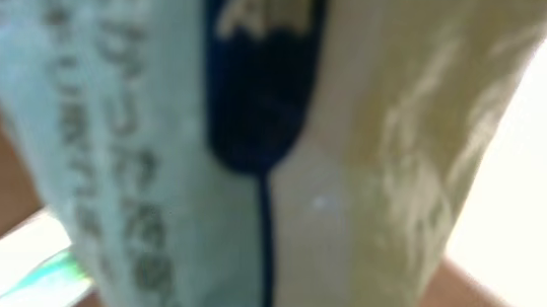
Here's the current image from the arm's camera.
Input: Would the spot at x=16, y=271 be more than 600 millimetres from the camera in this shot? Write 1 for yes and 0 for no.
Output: 0
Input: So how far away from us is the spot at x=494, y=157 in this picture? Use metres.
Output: Its depth is about 0.361 metres.
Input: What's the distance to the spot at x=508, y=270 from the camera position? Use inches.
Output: I'd say 16.9 inches.
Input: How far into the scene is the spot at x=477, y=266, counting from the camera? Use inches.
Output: The spot at x=477, y=266 sits about 18.1 inches away.
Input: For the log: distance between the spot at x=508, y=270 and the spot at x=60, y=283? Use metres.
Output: Approximately 0.546 metres.
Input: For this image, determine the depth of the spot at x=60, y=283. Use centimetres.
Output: The camera is 37.0 centimetres from the spot at x=60, y=283.
